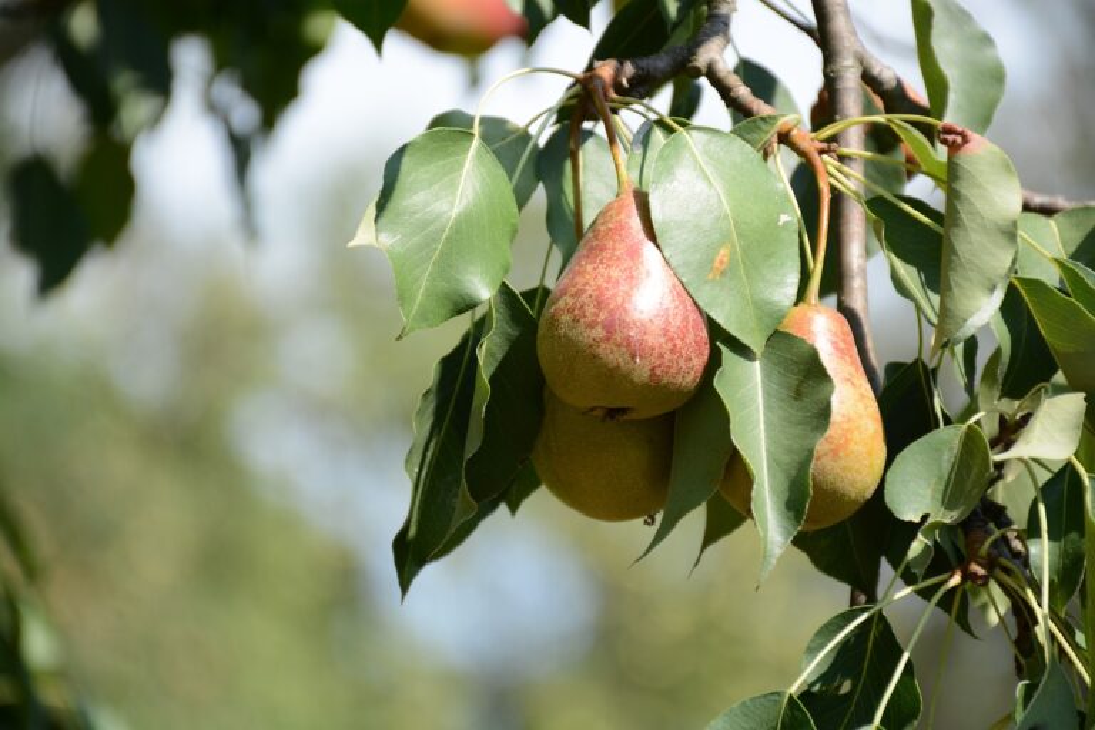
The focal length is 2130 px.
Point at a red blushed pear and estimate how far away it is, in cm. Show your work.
Pixel: (622, 321)
Endpoints: (622, 187), (628, 418)
Size in the image = √((628 − 622)² + (418 − 187)²) = 231 px
Real size ≈ 8.2 cm
Distance from the camera = focal length × real size ÷ size in the image = 2130 × 8.2 ÷ 231 = 75.6 cm
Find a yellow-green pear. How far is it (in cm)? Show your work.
Pixel: (846, 427)
Endpoints: (823, 526), (840, 315)
Size in the image = √((840 − 823)² + (526 − 315)²) = 212 px
Real size ≈ 7.7 cm
Distance from the camera = focal length × real size ÷ size in the image = 2130 × 7.7 ÷ 212 = 77.4 cm
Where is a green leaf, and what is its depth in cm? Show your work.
Pixel: (438, 459)
Endpoints: (404, 593), (475, 322)
Size in the image = √((475 − 404)² + (593 − 322)²) = 280 px
Real size ≈ 10.7 cm
Distance from the camera = focal length × real size ÷ size in the image = 2130 × 10.7 ÷ 280 = 81.4 cm
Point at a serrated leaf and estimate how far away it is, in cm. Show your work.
Pixel: (777, 431)
Endpoints: (769, 571), (774, 334)
Size in the image = √((774 − 769)² + (571 − 334)²) = 237 px
Real size ≈ 8.3 cm
Distance from the camera = focal length × real size ÷ size in the image = 2130 × 8.3 ÷ 237 = 74.6 cm
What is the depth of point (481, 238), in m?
0.78
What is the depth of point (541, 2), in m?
0.94
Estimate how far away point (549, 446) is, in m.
0.82
